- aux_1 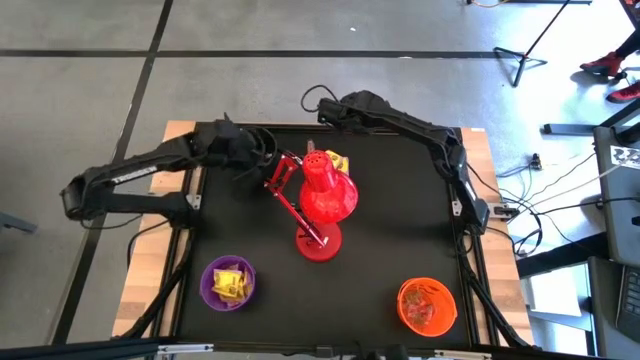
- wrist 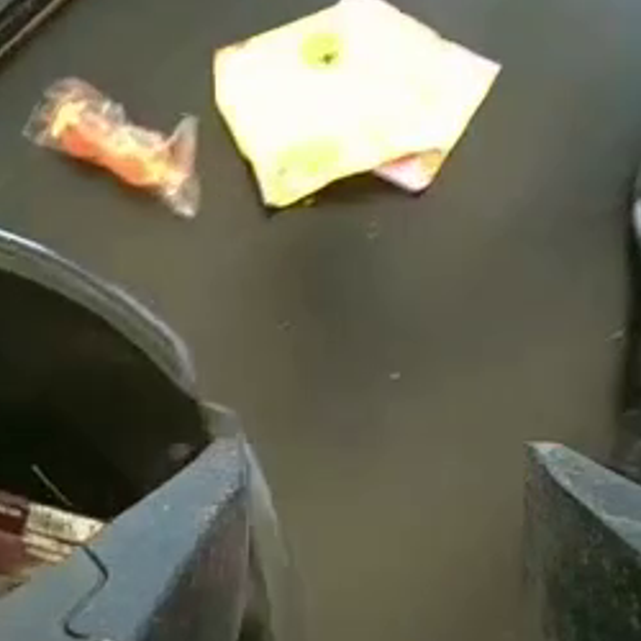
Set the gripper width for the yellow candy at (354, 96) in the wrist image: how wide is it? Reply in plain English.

87 mm wide.

